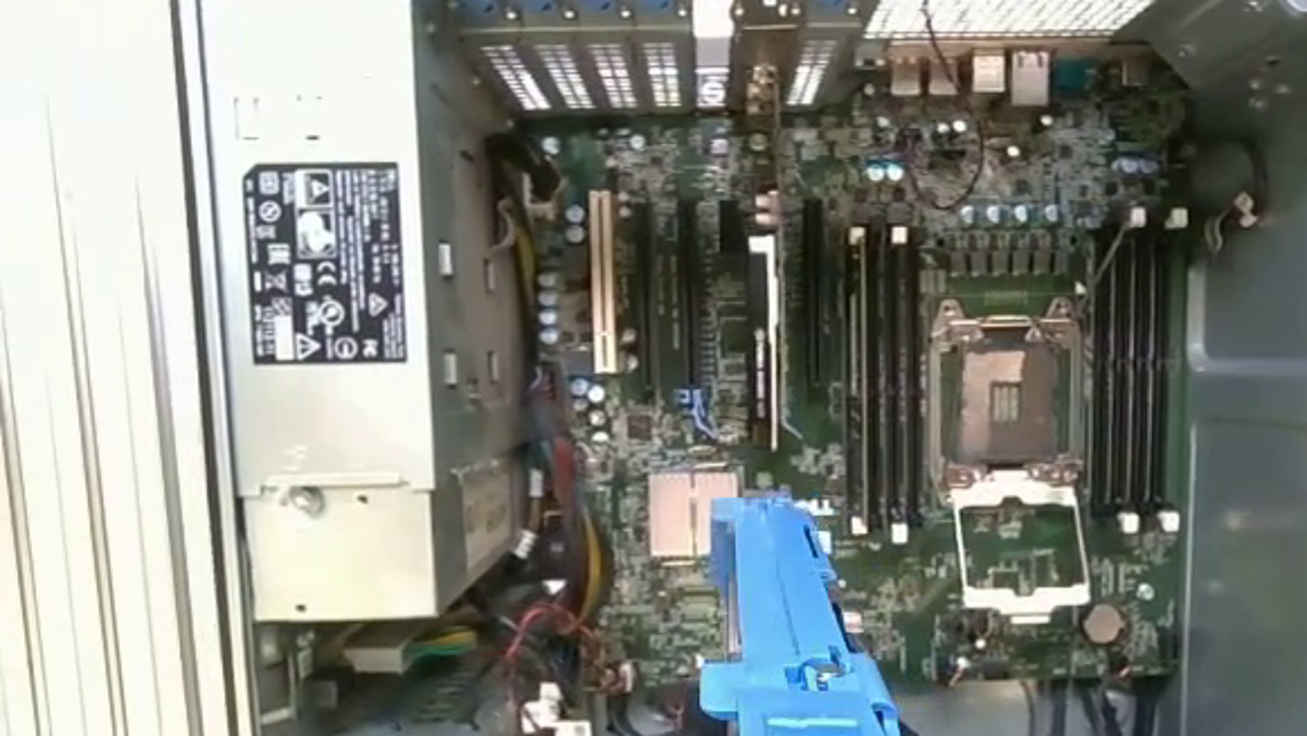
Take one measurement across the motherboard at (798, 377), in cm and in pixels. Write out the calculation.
Real size ≈ 30.2 cm
Edge pixels: (569, 382), (1171, 369)
Apparent size = sqrt((1171 - 569)^2 + (382 - 369)^2) = 602 px
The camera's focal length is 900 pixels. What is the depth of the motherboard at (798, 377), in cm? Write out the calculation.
Depth = focal length * real size / apparent size = 900 * 30.2 / 602 = 45.1 cm
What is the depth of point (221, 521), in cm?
29.5
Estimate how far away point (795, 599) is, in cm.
18.4
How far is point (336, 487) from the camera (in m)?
0.30
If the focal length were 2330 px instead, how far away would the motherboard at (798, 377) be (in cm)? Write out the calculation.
Depth = focal length * real size / apparent size = 2330 * 30.2 / 602 = 116.9 cm
